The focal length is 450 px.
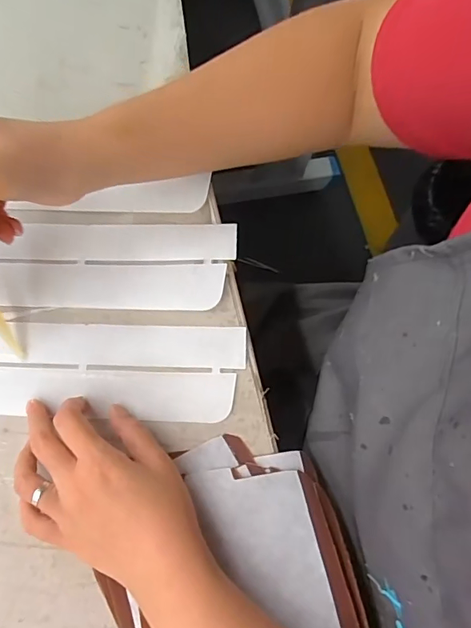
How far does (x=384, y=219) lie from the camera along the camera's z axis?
4.159 feet

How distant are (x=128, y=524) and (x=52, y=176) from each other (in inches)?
8.24

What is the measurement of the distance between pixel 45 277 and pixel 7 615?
0.234 meters

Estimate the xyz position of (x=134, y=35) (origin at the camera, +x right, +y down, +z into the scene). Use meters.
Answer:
(-0.094, -0.244, 0.426)

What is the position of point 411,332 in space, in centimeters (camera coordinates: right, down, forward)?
(7.8, 1.1, 22.4)

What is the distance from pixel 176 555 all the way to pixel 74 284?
204 mm

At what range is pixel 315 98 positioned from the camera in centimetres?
33.8

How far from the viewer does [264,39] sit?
0.323m

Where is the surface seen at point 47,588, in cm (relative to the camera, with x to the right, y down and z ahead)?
(-12.0, 17.6, 25.4)

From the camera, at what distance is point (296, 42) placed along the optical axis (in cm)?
32.7

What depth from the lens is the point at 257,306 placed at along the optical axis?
1.691 feet

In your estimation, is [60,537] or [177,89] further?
[177,89]

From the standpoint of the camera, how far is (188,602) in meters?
0.215

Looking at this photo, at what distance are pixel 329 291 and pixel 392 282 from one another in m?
0.298

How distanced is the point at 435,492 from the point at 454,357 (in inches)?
2.20

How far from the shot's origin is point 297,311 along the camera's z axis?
0.540 metres

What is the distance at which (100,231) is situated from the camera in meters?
0.348

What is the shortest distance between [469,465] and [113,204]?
11.50 inches

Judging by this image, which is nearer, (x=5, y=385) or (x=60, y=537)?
(x=60, y=537)

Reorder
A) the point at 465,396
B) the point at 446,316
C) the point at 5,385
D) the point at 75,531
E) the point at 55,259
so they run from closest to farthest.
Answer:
the point at 465,396 → the point at 446,316 → the point at 75,531 → the point at 5,385 → the point at 55,259

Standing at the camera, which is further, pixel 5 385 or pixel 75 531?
pixel 5 385

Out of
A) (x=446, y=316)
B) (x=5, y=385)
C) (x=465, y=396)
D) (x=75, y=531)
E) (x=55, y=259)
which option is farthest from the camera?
(x=55, y=259)

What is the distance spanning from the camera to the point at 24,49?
1.355 ft
